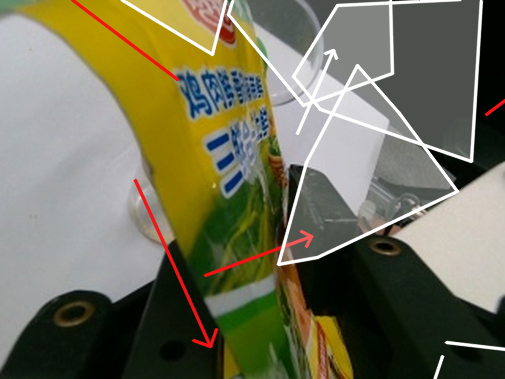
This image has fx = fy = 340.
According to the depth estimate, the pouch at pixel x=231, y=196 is 6.0 cm from the camera.
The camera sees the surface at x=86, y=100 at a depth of 31.8 cm.
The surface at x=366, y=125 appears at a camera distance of 48.8 cm.
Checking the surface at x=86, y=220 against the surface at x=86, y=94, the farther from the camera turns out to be the surface at x=86, y=94.
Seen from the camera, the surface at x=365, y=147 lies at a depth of 46.5 cm.
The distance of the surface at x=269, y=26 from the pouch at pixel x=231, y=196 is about 19.9 cm.
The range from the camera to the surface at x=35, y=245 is 24.5 cm.
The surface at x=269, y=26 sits 22.6 cm from the camera.
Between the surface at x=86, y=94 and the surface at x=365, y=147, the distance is 34.4 cm.
